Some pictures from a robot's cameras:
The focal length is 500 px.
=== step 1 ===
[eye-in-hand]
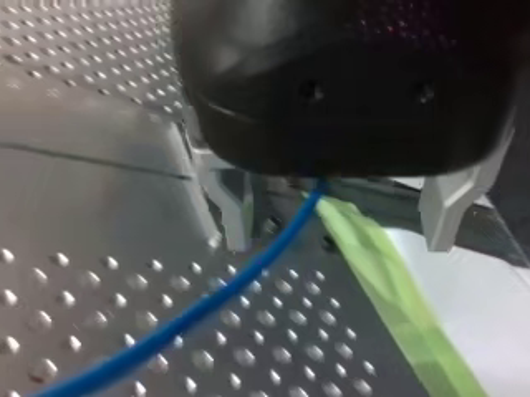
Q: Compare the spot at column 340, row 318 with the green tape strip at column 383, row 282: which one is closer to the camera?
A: the spot at column 340, row 318
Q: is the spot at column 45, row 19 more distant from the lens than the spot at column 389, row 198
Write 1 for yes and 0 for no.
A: 0
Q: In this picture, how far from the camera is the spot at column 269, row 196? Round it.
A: approximately 32 centimeters
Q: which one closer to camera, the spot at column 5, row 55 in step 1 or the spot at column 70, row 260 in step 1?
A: the spot at column 70, row 260 in step 1
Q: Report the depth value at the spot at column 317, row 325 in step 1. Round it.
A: approximately 25 centimeters
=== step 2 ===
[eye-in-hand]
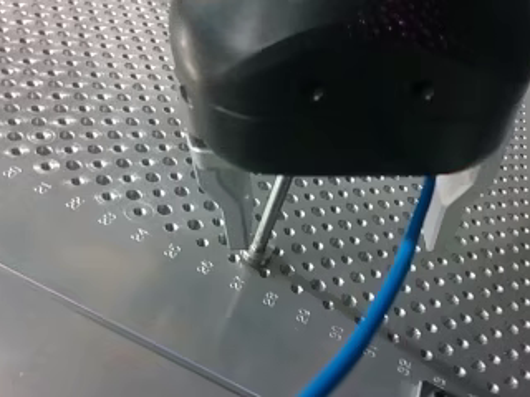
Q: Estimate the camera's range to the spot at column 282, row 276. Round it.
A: approximately 28 centimeters
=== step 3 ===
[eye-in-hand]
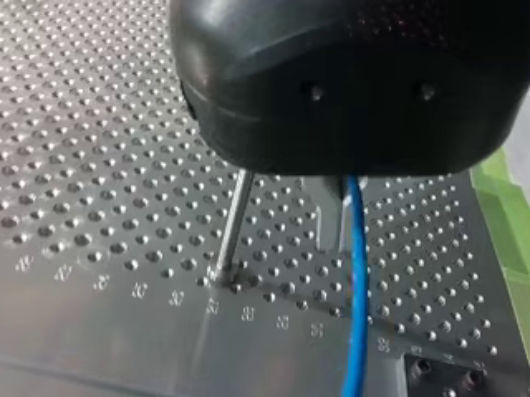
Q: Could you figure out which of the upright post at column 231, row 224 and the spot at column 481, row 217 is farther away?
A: the spot at column 481, row 217
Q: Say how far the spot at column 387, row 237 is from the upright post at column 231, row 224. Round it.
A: approximately 14 centimeters
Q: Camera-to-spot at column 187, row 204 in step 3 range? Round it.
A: approximately 33 centimeters
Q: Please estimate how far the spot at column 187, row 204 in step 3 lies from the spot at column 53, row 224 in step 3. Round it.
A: approximately 8 centimeters
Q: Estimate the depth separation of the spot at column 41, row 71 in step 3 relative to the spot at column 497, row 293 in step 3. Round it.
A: approximately 7 centimeters
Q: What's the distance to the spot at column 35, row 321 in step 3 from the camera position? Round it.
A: approximately 25 centimeters
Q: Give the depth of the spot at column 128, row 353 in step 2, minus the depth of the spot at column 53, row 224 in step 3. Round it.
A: -7 centimeters
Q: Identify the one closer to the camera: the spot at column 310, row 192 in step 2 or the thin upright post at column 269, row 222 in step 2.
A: the thin upright post at column 269, row 222 in step 2
